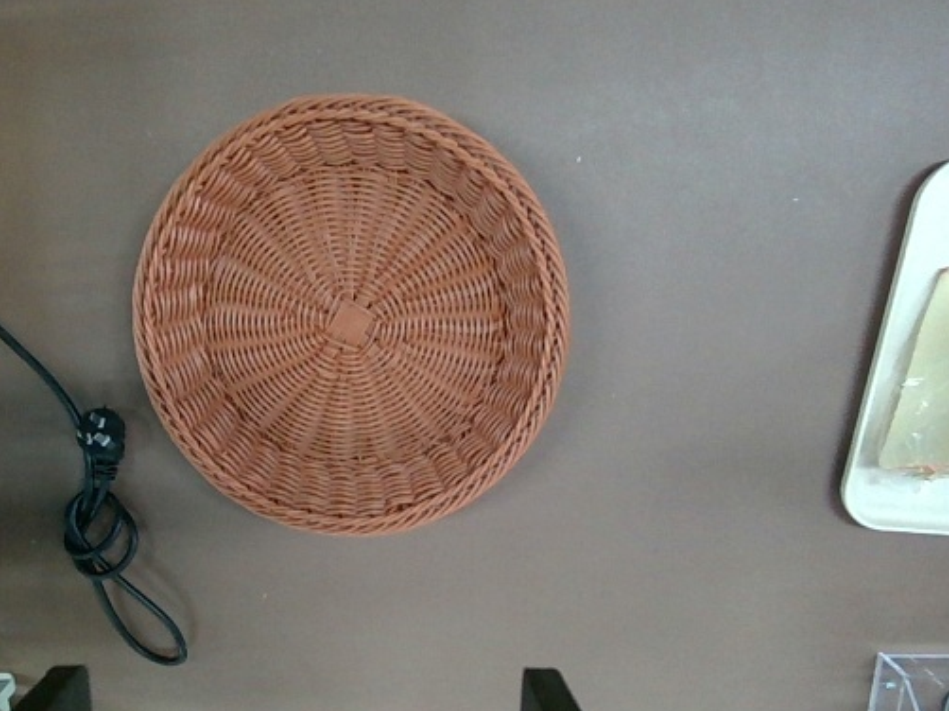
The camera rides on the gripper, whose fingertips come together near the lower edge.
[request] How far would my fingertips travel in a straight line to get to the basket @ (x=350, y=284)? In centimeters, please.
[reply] 39.0 centimetres
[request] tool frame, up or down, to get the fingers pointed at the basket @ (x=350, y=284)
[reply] up
